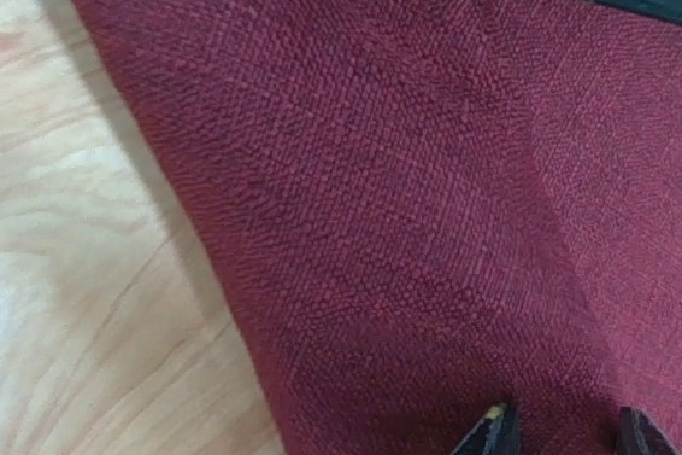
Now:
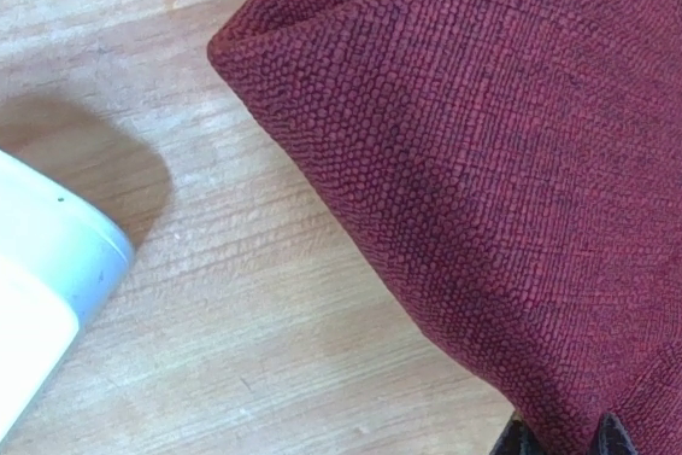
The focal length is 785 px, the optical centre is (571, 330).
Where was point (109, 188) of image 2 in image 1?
out of view
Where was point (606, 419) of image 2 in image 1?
moved
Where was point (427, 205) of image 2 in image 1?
moved
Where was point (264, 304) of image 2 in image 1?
out of view
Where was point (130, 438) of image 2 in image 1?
out of view
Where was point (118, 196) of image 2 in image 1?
out of view
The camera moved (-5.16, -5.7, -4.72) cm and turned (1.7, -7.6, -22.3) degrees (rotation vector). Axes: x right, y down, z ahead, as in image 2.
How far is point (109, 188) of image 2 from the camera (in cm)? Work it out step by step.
Match in image 1: out of view, so can't triangulate
Depth by eye ≈ 13.2 cm
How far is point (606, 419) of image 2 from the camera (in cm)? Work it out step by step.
Match in image 1: it moved, so can't triangulate
Depth by eye ≈ 13.3 cm
